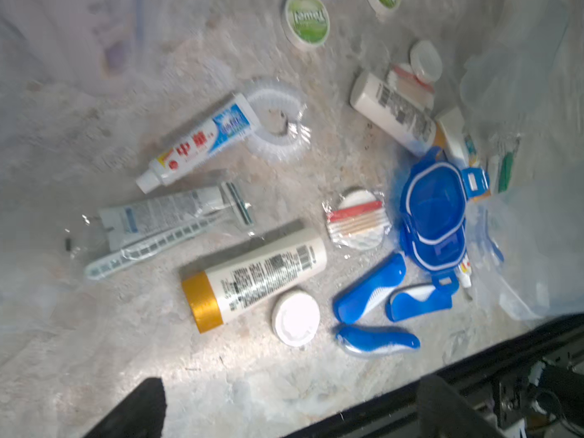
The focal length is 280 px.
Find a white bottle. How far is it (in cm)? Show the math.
Position in the image: (230, 287)
Opposite edges: (191, 307), (324, 248)
Apparent size = √((324 − 191)² + (307 − 248)²) = 145 px
Real size ≈ 12.1 cm
Distance = focal length × real size / apparent size = 280 × 12.1 / 145 = 23.4 cm
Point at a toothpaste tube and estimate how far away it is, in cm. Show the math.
Position in the image: (233, 123)
Opposite edges: (143, 192), (251, 107)
Apparent size = √((251 − 143)² + (192 − 107)²) = 137 px
Real size ≈ 10.7 cm
Distance = focal length × real size / apparent size = 280 × 10.7 / 137 = 21.9 cm
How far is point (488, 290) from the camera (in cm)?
38.0
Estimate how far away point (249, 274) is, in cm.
22.9
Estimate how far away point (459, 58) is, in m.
0.359
